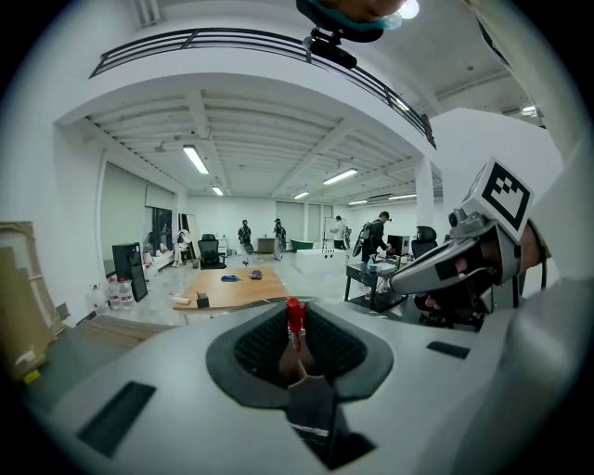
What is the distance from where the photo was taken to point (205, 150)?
2.270m

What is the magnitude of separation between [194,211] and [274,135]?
180.59 inches

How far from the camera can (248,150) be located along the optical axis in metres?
2.475

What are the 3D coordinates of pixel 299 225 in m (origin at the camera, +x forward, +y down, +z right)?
(5.184, -0.368, 0.109)

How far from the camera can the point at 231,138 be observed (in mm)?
2046

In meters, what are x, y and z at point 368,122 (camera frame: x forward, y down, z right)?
(1.277, -1.325, 0.838)

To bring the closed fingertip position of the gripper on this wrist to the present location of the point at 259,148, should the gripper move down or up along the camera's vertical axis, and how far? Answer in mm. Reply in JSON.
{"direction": "up", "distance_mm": 1747}

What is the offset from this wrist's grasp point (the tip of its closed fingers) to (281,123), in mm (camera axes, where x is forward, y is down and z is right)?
(1646, -1718, -225)

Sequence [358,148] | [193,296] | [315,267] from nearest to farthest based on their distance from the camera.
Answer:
[193,296] < [358,148] < [315,267]

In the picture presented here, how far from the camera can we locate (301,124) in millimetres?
1767

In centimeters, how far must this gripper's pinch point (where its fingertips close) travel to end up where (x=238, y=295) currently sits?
139.5

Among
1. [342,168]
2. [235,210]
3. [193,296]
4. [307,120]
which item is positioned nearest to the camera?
[193,296]

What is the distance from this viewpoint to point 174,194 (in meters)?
4.033

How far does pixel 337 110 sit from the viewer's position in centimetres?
116.7

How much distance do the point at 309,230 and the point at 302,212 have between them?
2.480 feet

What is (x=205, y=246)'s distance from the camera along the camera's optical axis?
310.6 cm

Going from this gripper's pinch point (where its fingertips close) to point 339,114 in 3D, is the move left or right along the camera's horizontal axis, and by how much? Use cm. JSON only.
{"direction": "right", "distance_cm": 45.9}

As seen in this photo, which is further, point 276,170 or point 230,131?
point 276,170

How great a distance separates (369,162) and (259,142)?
2.366 metres

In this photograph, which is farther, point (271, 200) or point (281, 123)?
point (271, 200)

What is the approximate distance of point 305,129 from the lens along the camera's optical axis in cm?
186.8

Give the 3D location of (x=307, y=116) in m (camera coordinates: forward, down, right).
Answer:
(1.583, -1.641, 0.155)

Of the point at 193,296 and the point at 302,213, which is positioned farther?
the point at 302,213

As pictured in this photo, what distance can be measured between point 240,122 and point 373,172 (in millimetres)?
3123

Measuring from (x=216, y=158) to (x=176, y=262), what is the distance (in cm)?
384.3

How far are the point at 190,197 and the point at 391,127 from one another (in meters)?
6.373

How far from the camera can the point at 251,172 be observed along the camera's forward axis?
11.487 feet
